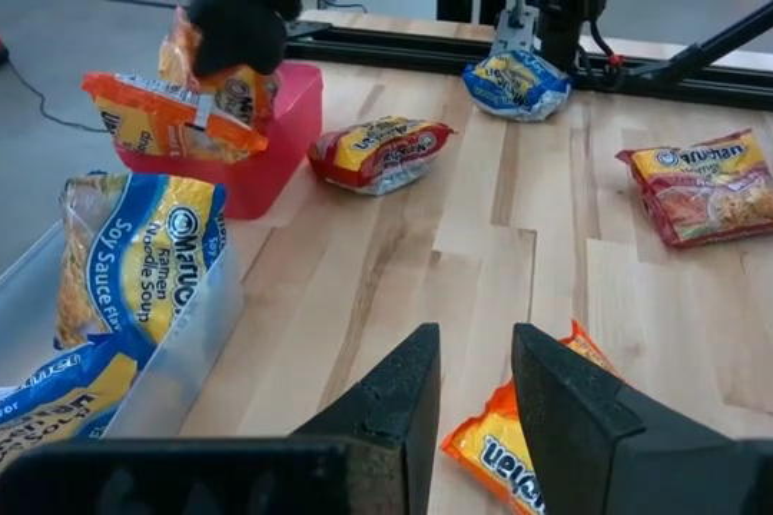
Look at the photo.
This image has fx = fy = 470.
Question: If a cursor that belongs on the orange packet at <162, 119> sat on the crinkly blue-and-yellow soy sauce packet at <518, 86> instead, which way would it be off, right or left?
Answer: right

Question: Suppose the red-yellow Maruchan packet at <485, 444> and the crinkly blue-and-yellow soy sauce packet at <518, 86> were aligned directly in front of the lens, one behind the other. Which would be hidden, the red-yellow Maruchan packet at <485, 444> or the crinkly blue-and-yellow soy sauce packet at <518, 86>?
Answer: the crinkly blue-and-yellow soy sauce packet

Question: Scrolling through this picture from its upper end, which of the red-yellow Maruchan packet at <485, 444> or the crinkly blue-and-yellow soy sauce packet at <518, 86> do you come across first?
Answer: the crinkly blue-and-yellow soy sauce packet

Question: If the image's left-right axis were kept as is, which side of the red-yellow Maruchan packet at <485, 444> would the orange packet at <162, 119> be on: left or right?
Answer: left

